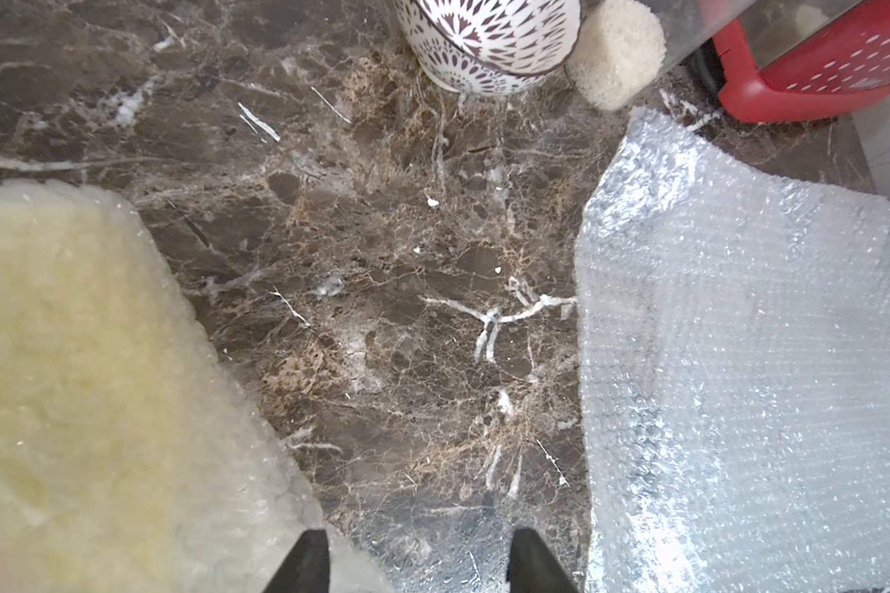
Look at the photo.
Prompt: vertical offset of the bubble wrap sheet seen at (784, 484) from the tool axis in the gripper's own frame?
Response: 6.4 inches down

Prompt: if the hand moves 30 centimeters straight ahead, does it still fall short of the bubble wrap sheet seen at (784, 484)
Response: nope

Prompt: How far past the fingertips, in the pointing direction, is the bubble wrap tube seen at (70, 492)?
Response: 0.5 inches

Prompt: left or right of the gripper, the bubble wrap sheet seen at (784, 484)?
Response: right

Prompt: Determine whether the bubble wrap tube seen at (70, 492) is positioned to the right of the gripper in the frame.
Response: nope

